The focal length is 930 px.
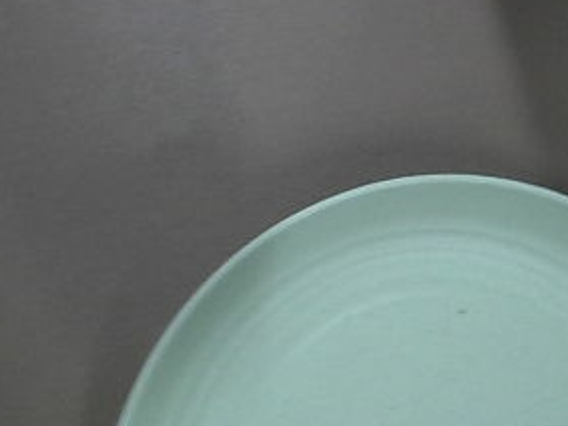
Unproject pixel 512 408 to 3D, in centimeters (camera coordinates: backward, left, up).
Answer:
(-31.1, -7.6, -6.5)

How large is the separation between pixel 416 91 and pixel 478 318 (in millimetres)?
83

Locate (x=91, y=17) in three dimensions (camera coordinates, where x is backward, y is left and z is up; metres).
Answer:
(-0.320, 0.067, 0.068)

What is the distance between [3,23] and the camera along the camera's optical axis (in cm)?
31.6

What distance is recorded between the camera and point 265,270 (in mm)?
301

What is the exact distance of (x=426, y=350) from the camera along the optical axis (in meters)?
0.31

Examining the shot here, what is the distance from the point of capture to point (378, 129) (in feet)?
1.07

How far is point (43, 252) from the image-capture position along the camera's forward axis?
30.5 centimetres

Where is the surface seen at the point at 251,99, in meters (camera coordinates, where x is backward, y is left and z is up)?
(-0.322, 0.011, 0.040)

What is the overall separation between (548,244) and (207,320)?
116mm

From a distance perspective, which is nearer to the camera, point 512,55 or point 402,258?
point 402,258

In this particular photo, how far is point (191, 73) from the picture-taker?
0.32 meters

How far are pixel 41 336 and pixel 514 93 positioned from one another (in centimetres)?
18.6

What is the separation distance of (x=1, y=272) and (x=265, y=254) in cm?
8.6

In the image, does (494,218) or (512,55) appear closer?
(494,218)

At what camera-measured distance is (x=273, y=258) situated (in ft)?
0.99

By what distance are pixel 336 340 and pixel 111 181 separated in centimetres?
9.2

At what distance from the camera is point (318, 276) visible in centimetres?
30.6

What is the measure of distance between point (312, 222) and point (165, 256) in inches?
2.00

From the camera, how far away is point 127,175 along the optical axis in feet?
1.02

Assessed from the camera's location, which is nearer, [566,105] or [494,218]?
[494,218]
